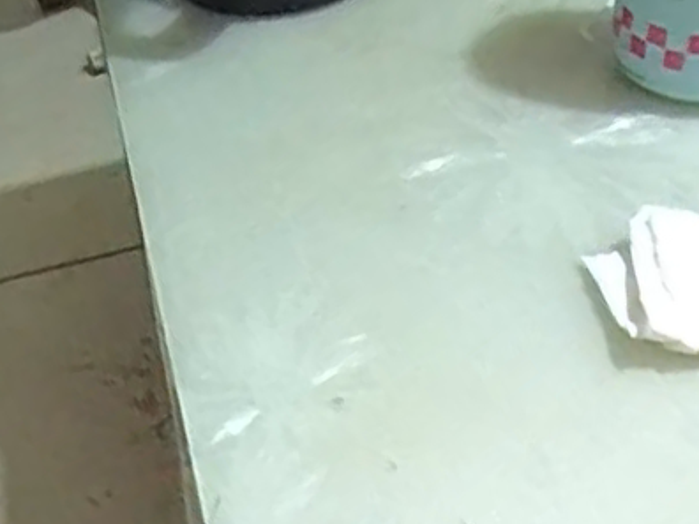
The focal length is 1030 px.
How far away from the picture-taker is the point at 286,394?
376mm

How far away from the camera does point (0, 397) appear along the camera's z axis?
0.982 metres

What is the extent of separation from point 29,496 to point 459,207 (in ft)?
2.010

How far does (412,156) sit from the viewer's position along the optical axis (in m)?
0.449

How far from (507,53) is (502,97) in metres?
0.032

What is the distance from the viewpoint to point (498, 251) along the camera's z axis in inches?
16.25

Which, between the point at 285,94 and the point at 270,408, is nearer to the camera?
the point at 270,408

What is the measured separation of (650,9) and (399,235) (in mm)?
145

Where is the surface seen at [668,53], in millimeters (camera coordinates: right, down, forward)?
(138, -90, 443)

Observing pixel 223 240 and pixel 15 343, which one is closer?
pixel 223 240

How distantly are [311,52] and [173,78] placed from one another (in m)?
0.076

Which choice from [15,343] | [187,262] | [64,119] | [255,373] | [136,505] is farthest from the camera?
[64,119]

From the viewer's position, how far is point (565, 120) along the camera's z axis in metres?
0.466

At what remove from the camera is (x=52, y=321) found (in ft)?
3.403

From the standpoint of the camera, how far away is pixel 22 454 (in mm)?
933

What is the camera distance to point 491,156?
1.466ft

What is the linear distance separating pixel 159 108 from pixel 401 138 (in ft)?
0.427

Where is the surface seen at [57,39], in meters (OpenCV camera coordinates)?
(-0.345, -0.263, 1.222)

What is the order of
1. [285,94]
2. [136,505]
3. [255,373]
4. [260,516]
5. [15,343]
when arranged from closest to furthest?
[260,516] < [255,373] < [285,94] < [136,505] < [15,343]

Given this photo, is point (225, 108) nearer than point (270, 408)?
No

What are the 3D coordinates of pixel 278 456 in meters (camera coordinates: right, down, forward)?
(-0.025, 0.068, 0.359)

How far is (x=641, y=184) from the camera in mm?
435

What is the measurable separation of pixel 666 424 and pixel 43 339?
78.5cm
